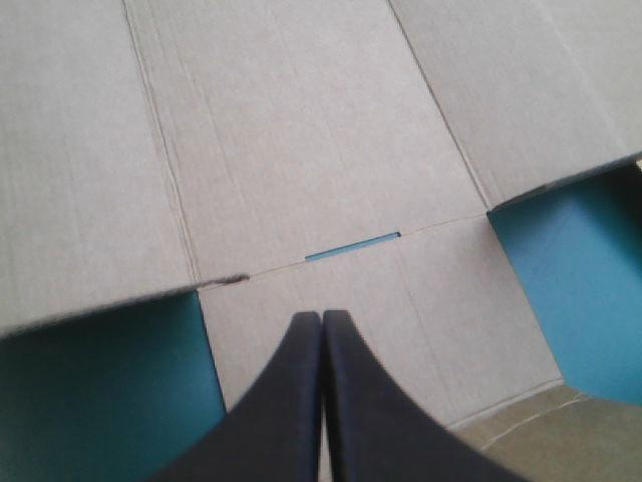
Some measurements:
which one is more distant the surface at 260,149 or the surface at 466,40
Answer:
the surface at 466,40
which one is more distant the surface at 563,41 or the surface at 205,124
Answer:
the surface at 563,41
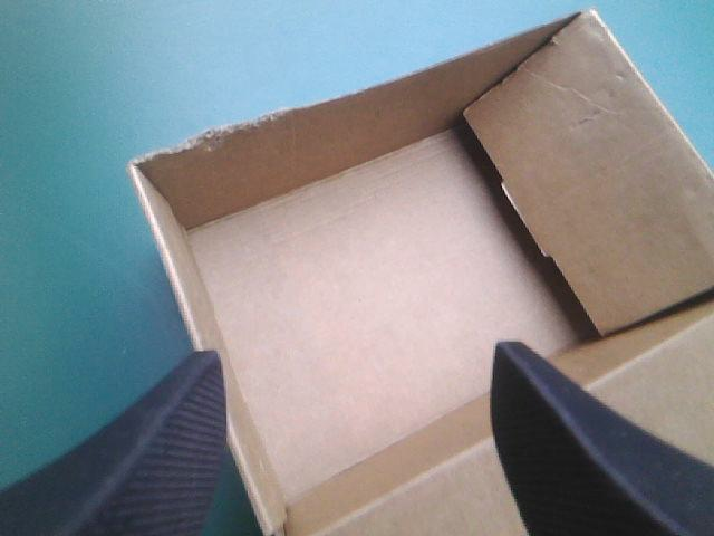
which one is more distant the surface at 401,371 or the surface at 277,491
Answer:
the surface at 401,371
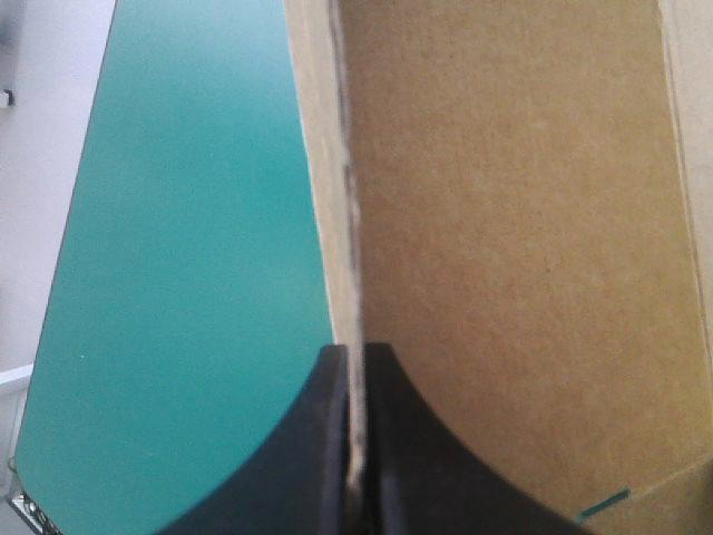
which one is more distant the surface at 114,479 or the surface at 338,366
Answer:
the surface at 114,479
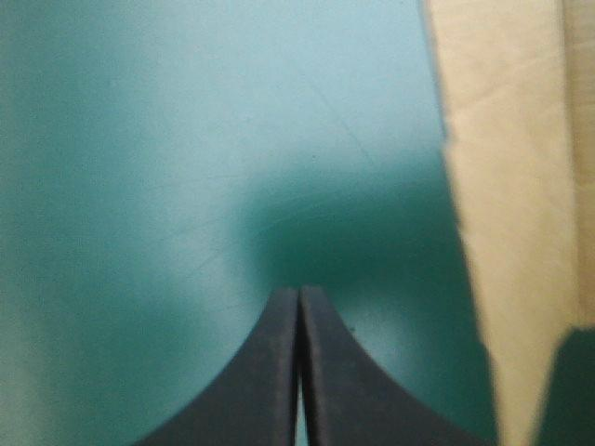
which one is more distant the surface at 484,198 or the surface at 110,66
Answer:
the surface at 484,198
